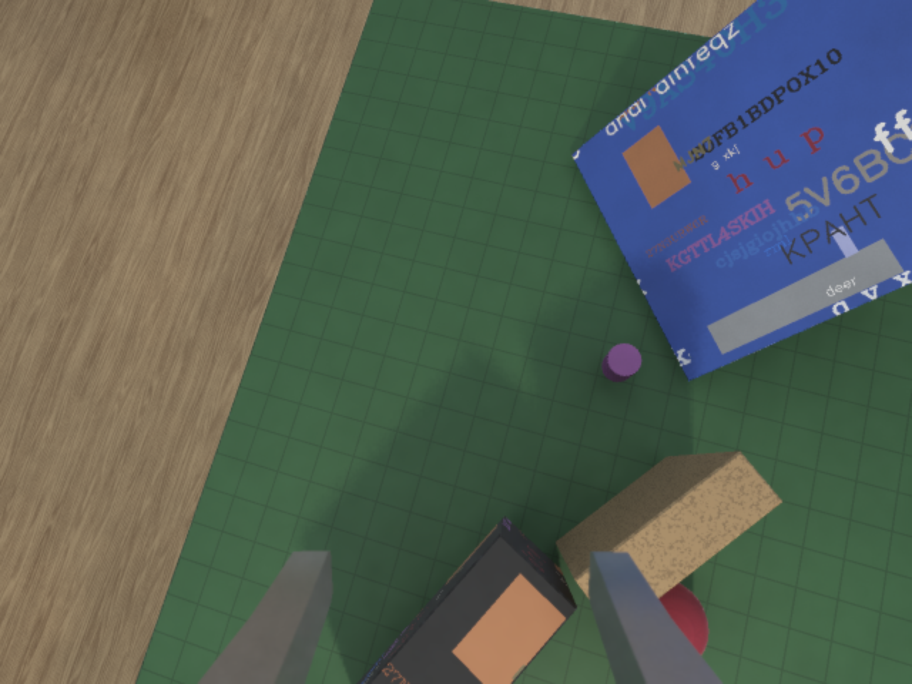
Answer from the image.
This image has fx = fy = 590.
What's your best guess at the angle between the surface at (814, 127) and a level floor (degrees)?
40°
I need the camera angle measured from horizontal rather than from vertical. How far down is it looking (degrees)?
77°
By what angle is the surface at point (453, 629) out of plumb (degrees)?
90°
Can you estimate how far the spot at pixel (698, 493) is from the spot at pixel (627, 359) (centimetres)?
10.5 centimetres
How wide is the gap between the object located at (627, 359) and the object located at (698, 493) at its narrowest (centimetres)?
4.5 centimetres
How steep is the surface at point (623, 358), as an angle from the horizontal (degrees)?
0°
